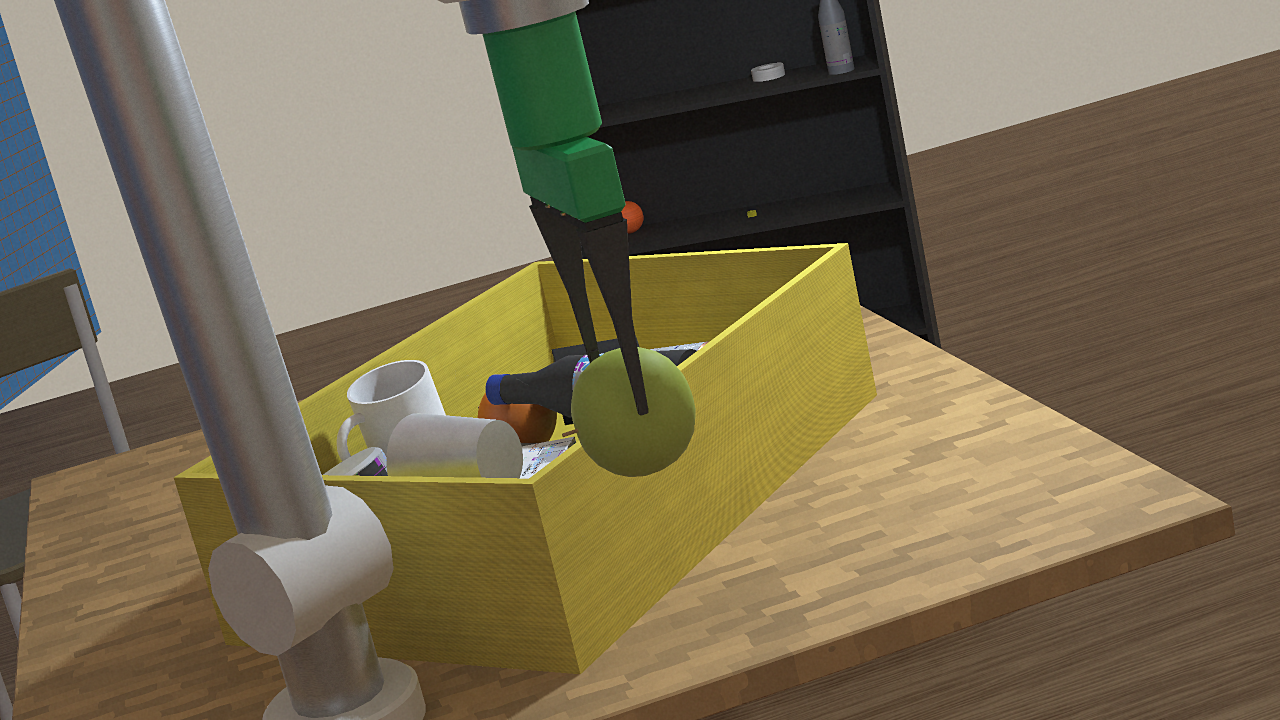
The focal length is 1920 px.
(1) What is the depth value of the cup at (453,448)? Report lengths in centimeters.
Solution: Close to 165 centimeters.
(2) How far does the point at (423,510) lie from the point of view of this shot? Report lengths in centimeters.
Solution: 158 centimeters or so.
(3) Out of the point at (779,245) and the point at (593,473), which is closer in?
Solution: That's the point at (593,473).
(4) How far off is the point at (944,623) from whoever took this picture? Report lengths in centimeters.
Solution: Depth: 155 centimeters.
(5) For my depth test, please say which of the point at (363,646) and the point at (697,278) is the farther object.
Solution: The point at (697,278) is the more distant one.
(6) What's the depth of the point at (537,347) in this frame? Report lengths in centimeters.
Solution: Roughly 218 centimeters from the viewpoint.
